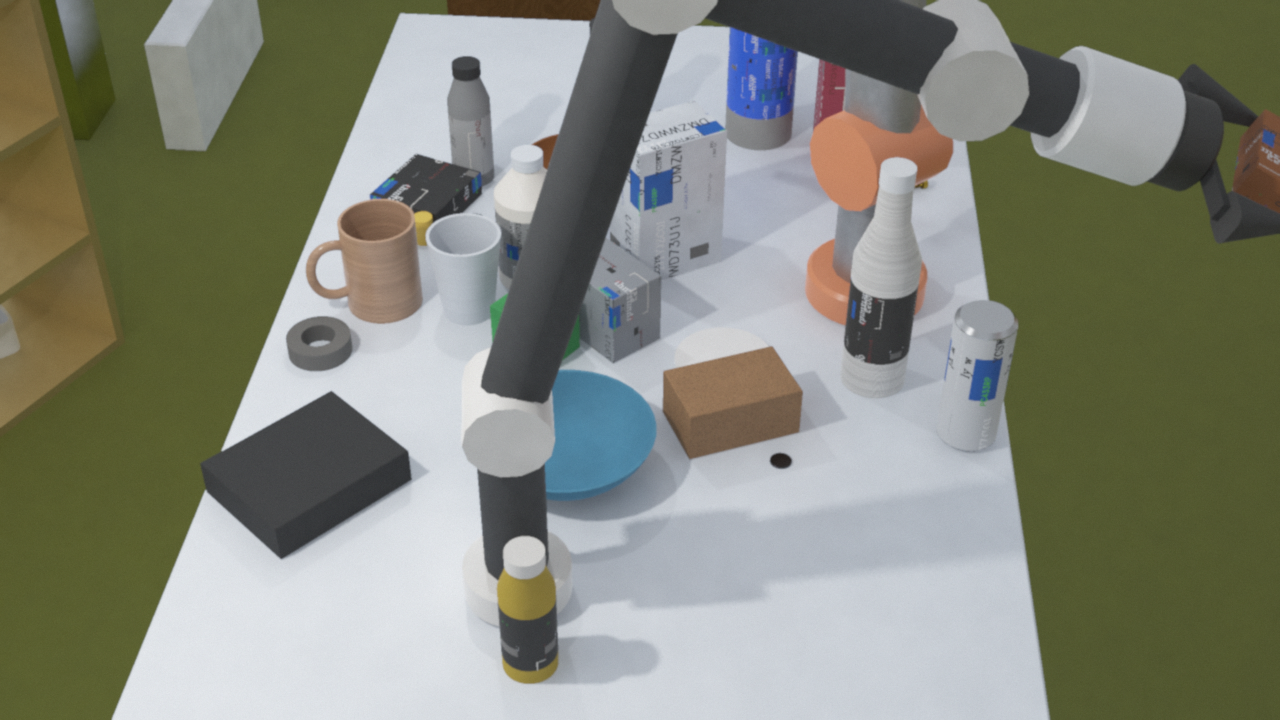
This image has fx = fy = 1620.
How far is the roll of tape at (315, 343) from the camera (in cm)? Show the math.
True size ≈ 5.9 cm
Edges: (287, 348), (350, 339)
Size in the image = √((350 − 287)² + (348 − 339)²) = 64 px
Distance from the camera = focal length × true size / size in the image = 1620 × 5.9 / 64 = 149.3 cm
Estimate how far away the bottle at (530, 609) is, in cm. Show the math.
True size ≈ 4.3 cm
Edges: (498, 611), (556, 608)
Size in the image = √((556 − 498)² + (611 − 608)²) = 58 px
Distance from the camera = focal length × true size / size in the image = 1620 × 4.3 / 58 = 120.1 cm
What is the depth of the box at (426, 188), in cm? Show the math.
True size ≈ 9.2 cm
Edges: (390, 177), (473, 202)
Size in the image = √((473 − 390)² + (202 − 177)²) = 87 px
Distance from the camera = focal length × true size / size in the image = 1620 × 9.2 / 87 = 171.3 cm
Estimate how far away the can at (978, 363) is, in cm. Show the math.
True size ≈ 13.8 cm
Edges: (964, 450), (989, 301)
Size in the image = √((989 − 964)² + (450 − 301)²) = 151 px
Distance from the camera = focal length × true size / size in the image = 1620 × 13.8 / 151 = 148.1 cm
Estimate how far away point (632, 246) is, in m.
1.59
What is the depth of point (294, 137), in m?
3.29
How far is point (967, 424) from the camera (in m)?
1.40
